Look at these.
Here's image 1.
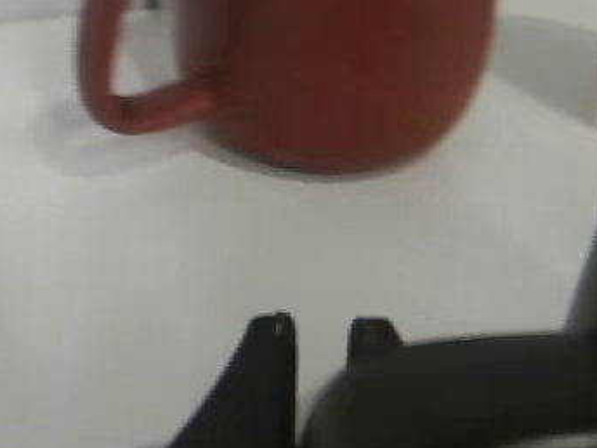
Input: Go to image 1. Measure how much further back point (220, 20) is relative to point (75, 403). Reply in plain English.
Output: Depth difference is 0.048 m.
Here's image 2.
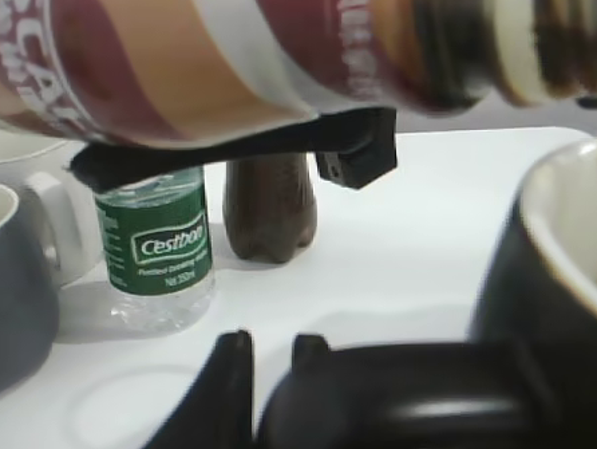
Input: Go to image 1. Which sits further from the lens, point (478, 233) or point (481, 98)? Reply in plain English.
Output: Point (481, 98) is deeper.
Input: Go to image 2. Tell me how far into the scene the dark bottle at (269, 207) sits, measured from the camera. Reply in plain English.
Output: Estimated at 0.398 m.
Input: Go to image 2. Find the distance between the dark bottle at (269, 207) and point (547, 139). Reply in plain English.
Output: Somewhere around 0.315 m.
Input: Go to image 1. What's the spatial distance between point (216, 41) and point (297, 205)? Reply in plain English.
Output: Roughly 0.047 m in a straight line.
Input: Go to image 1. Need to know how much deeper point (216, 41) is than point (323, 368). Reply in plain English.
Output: Point (216, 41) is 0.040 m farther back.
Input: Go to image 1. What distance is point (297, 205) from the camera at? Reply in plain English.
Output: Close to 0.219 m.
